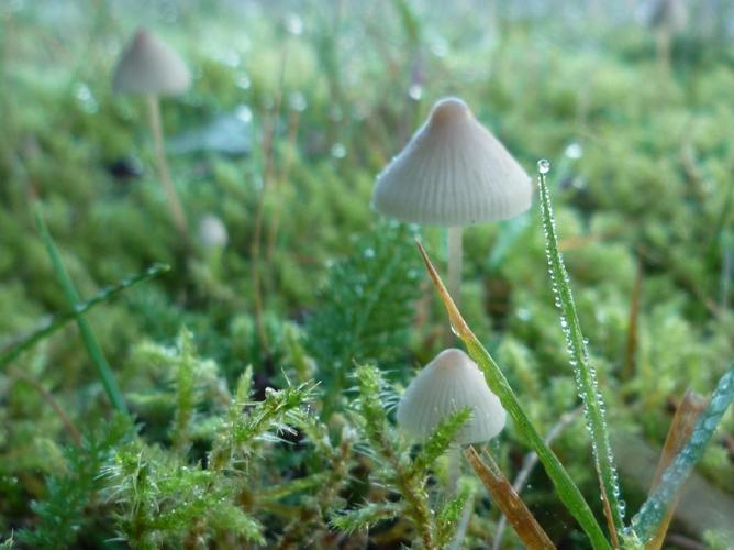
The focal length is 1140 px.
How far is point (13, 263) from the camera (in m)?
0.196
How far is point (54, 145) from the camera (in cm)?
23.5
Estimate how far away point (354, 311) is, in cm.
14.0
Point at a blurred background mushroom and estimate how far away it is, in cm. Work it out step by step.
Location: (154, 84)
Endpoints: (141, 29), (187, 240)
Apparent size = √((187 - 141)² + (240 - 29)²) = 216 px
True size ≈ 3.8 cm
Distance = focal length × true size / apparent size = 1140 × 3.8 / 216 = 20.1 cm
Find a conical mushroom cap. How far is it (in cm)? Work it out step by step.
Location: (452, 174)
Endpoints: (377, 178), (524, 171)
Apparent size = √((524 - 377)² + (178 - 171)²) = 147 px
True size ≈ 1.6 cm
Distance = focal length × true size / apparent size = 1140 × 1.6 / 147 = 12.4 cm
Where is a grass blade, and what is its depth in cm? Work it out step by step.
Location: (580, 365)
Endpoints: (541, 161), (616, 543)
Apparent size = √((616 - 541)² + (543 - 161)²) = 389 px
True size ≈ 3.6 cm
Distance = focal length × true size / apparent size = 1140 × 3.6 / 389 = 10.6 cm
